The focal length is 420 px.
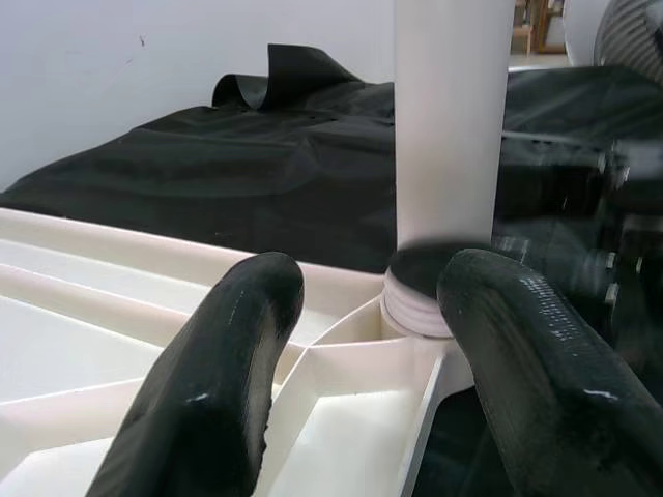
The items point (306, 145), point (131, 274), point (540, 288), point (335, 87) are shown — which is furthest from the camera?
point (335, 87)

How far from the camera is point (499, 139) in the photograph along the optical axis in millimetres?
146

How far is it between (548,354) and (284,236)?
0.244 metres

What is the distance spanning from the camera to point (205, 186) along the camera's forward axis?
0.368 metres

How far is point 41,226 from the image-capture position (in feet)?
0.993

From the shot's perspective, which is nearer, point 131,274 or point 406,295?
point 406,295

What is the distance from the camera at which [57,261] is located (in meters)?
0.276

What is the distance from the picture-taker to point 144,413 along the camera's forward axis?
0.194 ft

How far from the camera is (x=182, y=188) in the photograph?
0.371 metres

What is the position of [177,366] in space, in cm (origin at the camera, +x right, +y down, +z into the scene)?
(-2.3, 1.6, 6.1)

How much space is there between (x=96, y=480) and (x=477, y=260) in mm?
74

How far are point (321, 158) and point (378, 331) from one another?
242mm

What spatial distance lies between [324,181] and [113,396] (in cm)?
22.7

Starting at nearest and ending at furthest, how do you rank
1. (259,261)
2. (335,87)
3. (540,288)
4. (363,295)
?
(540,288) → (259,261) → (363,295) → (335,87)

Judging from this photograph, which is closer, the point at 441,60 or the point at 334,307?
the point at 441,60

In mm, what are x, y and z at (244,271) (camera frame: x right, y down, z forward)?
(-18, 4, 85)

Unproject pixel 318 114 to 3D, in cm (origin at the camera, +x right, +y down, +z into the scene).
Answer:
(-2.4, -17.3, 53.4)

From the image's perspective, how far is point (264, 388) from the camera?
0.074m

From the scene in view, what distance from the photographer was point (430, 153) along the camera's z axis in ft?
0.470

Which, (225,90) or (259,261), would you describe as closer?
(259,261)

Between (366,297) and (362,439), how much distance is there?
0.068 metres

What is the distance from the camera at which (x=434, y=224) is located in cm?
15.6

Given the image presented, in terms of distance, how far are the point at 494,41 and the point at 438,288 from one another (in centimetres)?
7.7
